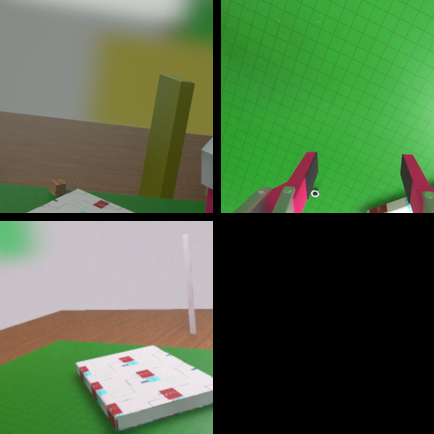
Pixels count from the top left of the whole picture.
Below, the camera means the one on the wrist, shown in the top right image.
Expressed in the hand's own frame, the displacement to the nut is 7.6 centimetres left, 14.0 centimetres down and 11.7 centimetres forward.
